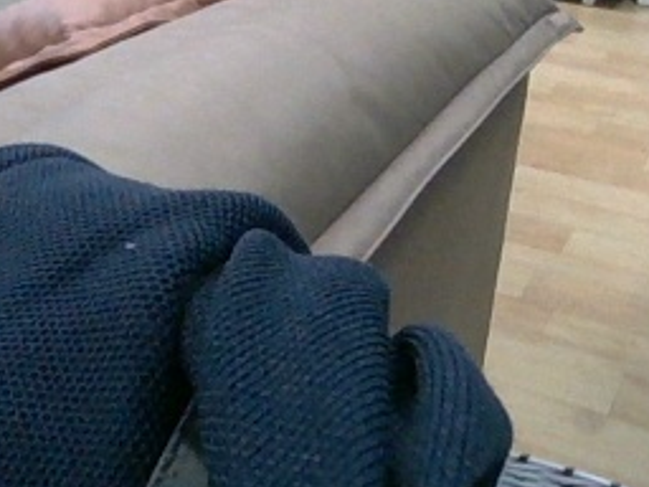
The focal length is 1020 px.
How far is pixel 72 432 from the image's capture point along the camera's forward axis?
85 mm

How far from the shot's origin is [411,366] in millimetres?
84

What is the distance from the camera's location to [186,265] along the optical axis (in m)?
0.091

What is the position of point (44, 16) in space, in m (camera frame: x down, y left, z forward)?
(-0.208, 0.255, 0.893)

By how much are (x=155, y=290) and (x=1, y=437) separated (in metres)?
0.019

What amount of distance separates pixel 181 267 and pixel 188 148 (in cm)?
50.4

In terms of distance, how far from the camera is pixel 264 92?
0.670 meters

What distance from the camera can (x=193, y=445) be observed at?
0.075 metres

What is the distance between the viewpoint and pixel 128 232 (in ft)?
0.315

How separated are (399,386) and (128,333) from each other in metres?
0.023

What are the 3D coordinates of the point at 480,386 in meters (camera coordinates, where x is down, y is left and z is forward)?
(0.012, -0.012, 0.086)

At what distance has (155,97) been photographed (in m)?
0.627

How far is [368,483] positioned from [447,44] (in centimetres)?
81.5

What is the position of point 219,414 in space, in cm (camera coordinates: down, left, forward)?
(1.2, 0.8, 7.4)

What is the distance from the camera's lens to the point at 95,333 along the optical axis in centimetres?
8.7

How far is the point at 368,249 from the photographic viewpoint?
683 millimetres
